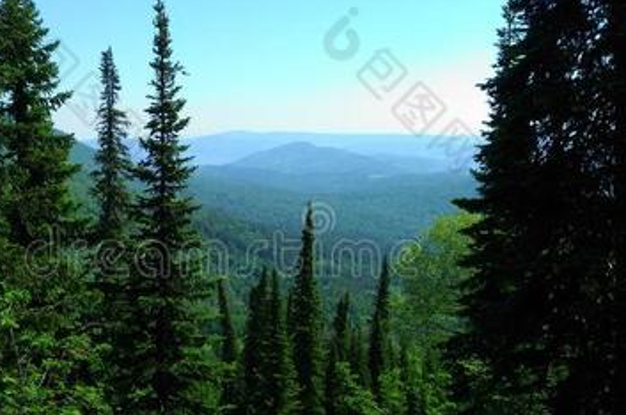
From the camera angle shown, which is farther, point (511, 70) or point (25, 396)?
point (511, 70)

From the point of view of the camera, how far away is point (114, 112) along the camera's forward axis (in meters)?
28.0

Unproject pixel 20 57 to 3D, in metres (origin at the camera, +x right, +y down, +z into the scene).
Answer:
(-7.30, -3.75, 16.87)

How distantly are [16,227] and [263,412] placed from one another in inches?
1187

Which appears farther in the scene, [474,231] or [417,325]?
[417,325]

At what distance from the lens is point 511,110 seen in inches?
439

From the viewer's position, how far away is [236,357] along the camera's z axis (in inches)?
2443

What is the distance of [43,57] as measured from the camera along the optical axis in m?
18.7

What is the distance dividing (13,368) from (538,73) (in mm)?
9615

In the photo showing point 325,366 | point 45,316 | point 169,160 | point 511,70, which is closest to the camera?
point 511,70

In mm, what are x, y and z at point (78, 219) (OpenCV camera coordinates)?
(-6856, 332, 19794)

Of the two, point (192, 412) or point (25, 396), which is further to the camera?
point (192, 412)

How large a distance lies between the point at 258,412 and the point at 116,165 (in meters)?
24.0

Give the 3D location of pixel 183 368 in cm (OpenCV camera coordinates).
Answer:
(-369, 458, 1942)

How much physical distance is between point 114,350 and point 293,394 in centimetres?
2626

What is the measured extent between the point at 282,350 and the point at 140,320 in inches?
986

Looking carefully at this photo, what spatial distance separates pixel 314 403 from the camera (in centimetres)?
4694

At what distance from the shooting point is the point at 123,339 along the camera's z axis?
1933cm

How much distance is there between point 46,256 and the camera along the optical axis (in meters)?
16.4

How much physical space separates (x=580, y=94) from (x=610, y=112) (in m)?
0.49

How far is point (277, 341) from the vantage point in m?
43.7

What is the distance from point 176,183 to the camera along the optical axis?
20.1 m

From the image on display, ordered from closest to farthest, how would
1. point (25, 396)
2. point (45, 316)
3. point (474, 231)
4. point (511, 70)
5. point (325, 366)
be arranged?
point (25, 396) → point (511, 70) → point (45, 316) → point (474, 231) → point (325, 366)
